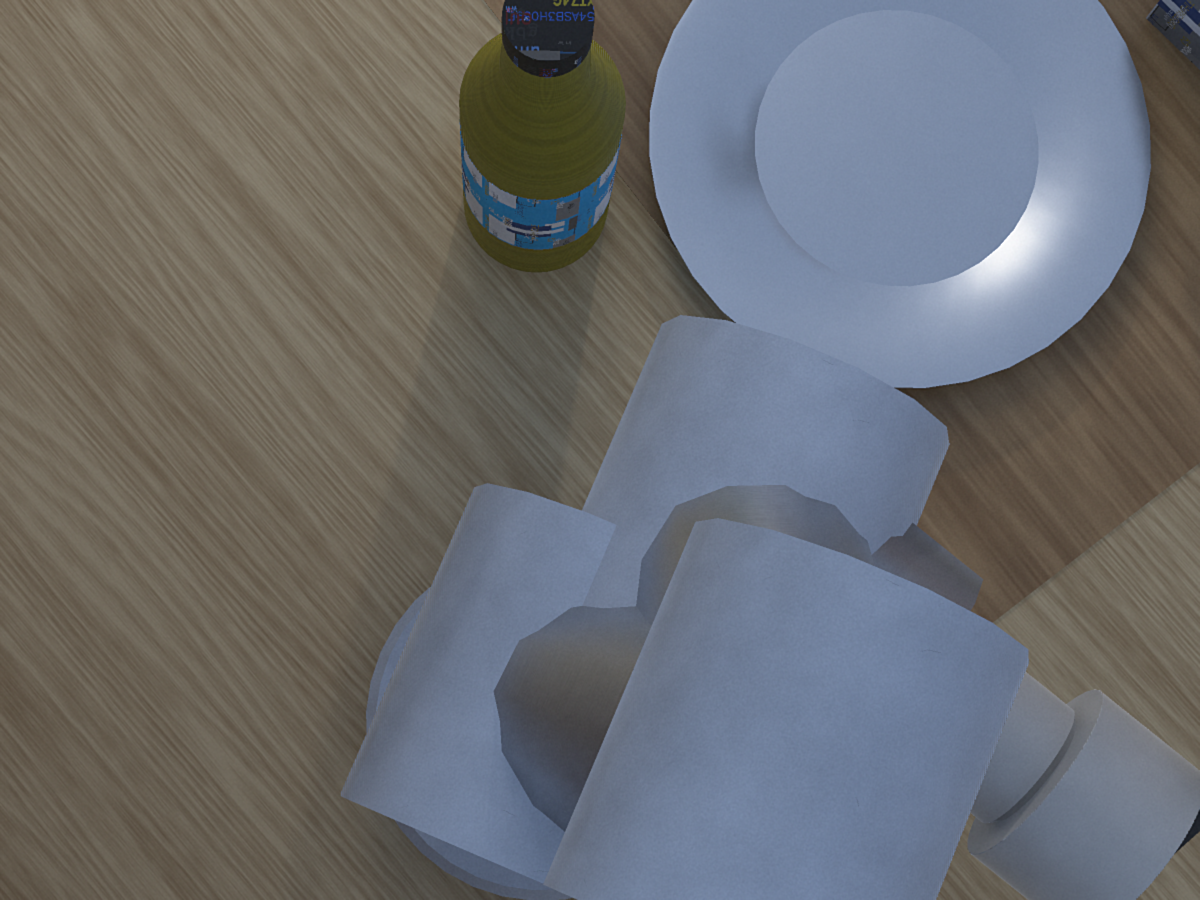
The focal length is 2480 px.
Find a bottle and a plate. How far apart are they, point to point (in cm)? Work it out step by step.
Bottle: at (540, 136), depth ≈ 86.1 cm
Plate: at (902, 173), depth ≈ 103.1 cm
Offset in the image plane ≈ 14.7 cm
Depth offset = 103.1 - 86.1 = 17.0 cm
Distance = √(offset in the image plane² + depth offset²) = √(14.7² + 17.0²) = 22.5 cm
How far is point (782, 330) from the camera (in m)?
1.008
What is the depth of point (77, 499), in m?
0.999
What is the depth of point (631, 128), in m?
1.033
